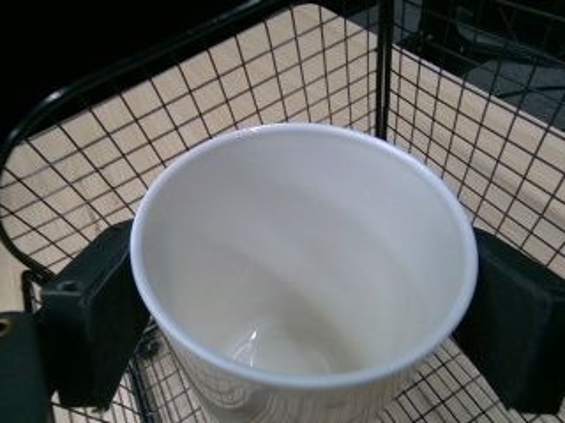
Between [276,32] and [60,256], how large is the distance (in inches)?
13.36

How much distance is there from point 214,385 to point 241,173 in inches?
2.07

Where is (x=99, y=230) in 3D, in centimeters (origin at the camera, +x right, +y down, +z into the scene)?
(-15.3, 1.6, 31.0)

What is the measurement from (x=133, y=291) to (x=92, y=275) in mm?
15

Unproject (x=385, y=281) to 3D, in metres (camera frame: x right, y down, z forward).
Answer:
(0.028, 0.019, 0.106)

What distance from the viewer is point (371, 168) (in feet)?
0.315

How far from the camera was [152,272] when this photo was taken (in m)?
0.077

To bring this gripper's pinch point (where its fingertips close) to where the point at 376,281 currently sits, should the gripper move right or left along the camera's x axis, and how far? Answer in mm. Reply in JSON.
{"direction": "right", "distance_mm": 26}

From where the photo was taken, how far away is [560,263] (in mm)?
234

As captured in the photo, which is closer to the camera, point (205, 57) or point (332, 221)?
point (332, 221)

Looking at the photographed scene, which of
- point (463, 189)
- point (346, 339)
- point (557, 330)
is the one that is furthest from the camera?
point (463, 189)

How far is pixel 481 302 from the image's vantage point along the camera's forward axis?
0.081 m

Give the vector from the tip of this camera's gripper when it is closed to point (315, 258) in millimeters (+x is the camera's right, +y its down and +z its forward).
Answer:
(10, 9, 12)

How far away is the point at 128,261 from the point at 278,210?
4.8cm

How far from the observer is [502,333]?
7.5cm

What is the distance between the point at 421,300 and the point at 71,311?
74 millimetres

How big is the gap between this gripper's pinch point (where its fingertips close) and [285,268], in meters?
0.021

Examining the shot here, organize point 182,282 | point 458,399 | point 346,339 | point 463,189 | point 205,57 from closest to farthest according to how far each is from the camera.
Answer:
point 182,282, point 346,339, point 458,399, point 463,189, point 205,57

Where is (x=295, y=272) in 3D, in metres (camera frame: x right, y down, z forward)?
(0.004, 0.021, 0.130)

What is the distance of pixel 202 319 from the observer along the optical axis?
0.365ft

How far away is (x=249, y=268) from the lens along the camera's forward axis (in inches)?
4.87

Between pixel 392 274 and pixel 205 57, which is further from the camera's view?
pixel 205 57

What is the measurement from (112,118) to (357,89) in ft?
0.849

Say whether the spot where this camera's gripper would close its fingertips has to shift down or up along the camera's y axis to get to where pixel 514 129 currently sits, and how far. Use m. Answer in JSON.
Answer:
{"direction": "up", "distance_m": 0.068}

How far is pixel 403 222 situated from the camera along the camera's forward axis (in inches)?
3.79

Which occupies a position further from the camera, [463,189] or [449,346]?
[463,189]

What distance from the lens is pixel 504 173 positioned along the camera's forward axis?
0.280 meters
